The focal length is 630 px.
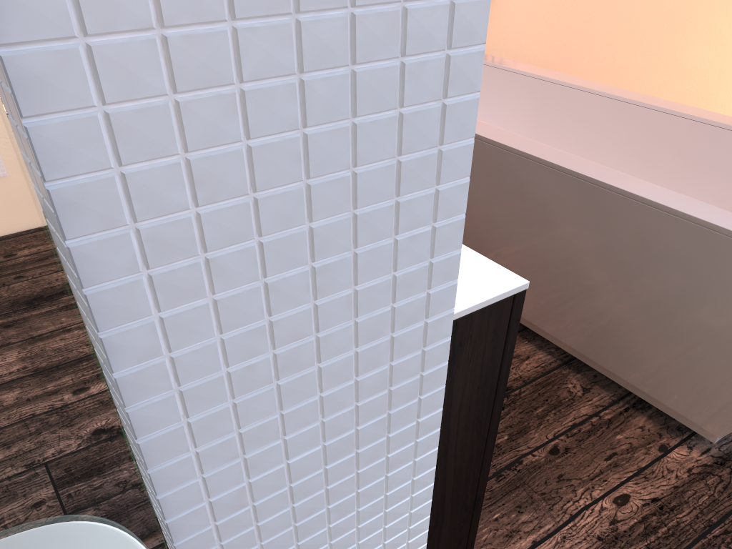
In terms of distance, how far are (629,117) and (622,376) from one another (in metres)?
0.98

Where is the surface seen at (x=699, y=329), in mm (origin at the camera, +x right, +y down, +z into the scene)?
(813, 73, 1544)

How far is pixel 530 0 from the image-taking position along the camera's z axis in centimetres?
427

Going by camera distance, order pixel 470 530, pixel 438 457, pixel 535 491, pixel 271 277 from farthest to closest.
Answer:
pixel 535 491 > pixel 470 530 > pixel 438 457 > pixel 271 277

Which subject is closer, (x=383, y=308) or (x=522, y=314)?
(x=383, y=308)

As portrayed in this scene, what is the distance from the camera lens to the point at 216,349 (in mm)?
243

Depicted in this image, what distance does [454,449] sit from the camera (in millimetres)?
958

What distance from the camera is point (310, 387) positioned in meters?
0.29

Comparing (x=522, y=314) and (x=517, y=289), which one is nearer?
(x=517, y=289)

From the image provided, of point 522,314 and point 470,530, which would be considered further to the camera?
point 522,314

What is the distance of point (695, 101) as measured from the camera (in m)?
3.58

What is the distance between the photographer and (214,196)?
21 centimetres

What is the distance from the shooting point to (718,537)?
5.01 ft

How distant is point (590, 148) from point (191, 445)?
8.00 feet

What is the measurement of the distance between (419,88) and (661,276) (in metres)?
1.51

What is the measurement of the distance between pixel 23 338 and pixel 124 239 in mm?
41

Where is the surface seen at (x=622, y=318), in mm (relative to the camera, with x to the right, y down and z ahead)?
(701, 51, 1734)

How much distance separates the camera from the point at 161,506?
10.8 inches

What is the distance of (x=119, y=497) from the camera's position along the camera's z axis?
233 mm

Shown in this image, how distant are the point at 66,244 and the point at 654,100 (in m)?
2.41

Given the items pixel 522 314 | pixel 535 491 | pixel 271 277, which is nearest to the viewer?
pixel 271 277

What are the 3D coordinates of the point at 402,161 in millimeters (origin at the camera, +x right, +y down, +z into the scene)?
(14, -54, 247)

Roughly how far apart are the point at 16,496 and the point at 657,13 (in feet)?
13.7
